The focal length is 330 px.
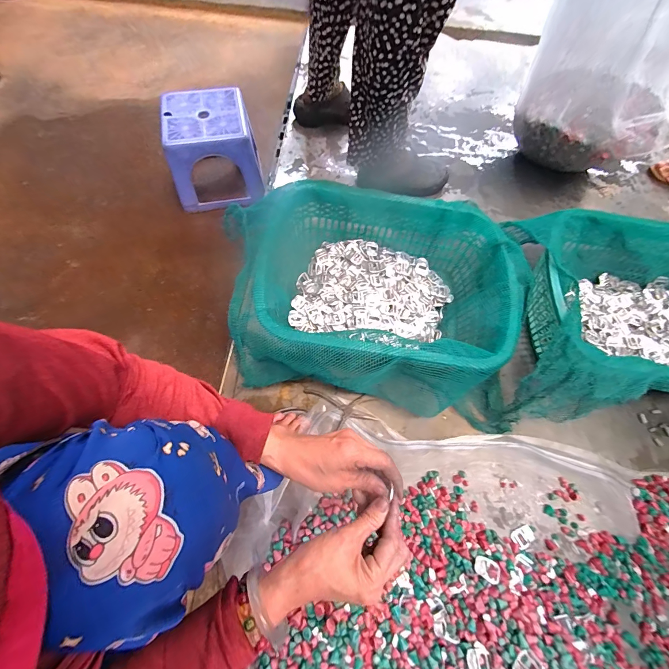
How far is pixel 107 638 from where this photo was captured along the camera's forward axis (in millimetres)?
157

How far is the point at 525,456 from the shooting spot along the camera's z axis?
0.616 m

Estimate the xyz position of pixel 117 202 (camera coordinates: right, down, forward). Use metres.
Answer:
(-0.646, -0.393, 0.989)

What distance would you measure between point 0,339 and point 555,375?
2.225 ft

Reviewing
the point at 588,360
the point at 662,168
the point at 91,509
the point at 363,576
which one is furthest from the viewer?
the point at 662,168

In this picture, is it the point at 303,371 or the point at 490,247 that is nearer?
the point at 303,371

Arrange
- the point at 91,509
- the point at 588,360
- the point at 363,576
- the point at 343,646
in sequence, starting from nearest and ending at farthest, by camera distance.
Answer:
1. the point at 91,509
2. the point at 363,576
3. the point at 343,646
4. the point at 588,360

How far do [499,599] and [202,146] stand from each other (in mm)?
1110

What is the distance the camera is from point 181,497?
7.05 inches

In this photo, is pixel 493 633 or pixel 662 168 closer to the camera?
pixel 493 633

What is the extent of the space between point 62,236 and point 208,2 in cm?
130.1

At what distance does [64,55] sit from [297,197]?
131.0cm

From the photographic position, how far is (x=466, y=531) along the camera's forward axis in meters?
0.569

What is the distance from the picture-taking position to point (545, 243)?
64.4 cm

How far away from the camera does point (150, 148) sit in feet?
3.513

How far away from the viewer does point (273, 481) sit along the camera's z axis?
376mm

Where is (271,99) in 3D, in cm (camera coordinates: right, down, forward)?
(-23.8, -88.7, 125.9)

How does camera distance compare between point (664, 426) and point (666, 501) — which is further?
point (664, 426)

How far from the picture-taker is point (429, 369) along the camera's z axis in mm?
555

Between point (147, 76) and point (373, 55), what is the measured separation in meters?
1.100

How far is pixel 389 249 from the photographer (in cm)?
74.4

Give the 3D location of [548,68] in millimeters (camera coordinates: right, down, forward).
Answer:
(484, -600, 751)

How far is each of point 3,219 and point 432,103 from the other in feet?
4.336
